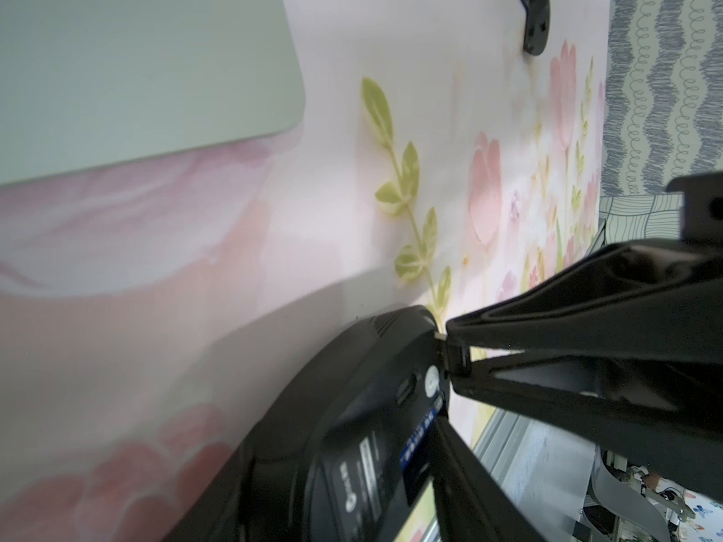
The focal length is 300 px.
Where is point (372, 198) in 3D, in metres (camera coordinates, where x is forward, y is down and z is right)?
(0.124, -0.028, 0.004)

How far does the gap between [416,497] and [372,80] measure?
5.52 inches

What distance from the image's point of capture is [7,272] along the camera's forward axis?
55 mm

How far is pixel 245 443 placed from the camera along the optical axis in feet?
0.266

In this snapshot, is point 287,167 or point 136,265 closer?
point 136,265

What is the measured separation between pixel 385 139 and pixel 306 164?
4.3 cm

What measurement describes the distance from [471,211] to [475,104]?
58 mm

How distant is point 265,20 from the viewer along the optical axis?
7.6 cm

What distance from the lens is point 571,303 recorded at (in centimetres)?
11.9

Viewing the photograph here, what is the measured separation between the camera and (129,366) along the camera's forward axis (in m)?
0.070

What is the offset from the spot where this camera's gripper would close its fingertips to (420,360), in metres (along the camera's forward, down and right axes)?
(0.009, -0.020, 0.023)

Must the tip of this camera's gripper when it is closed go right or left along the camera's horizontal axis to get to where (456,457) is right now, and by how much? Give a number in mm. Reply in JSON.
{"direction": "right", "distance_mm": 27}

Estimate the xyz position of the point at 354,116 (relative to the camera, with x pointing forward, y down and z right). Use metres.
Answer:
(0.112, -0.054, -0.003)

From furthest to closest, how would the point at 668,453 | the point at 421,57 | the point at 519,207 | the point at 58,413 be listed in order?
the point at 519,207 > the point at 421,57 > the point at 668,453 > the point at 58,413

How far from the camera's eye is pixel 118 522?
7.2 centimetres

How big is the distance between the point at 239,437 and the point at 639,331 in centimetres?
11.5

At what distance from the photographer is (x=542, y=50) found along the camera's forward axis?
23.4 centimetres

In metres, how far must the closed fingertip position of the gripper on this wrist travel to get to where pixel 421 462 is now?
0.027

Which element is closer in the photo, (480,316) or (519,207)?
(480,316)

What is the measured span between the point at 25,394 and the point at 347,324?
0.287 feet

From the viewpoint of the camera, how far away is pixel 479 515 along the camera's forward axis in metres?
0.063

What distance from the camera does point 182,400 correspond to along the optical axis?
0.080m

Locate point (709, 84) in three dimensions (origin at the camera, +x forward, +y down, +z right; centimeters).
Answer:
(46.5, -26.1, 52.0)

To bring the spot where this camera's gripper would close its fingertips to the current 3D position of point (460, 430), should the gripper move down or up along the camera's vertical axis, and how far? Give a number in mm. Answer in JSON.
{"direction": "down", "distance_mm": 52}

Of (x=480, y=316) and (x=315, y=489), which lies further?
(x=480, y=316)

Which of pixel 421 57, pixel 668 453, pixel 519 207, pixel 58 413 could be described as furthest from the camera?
pixel 519 207
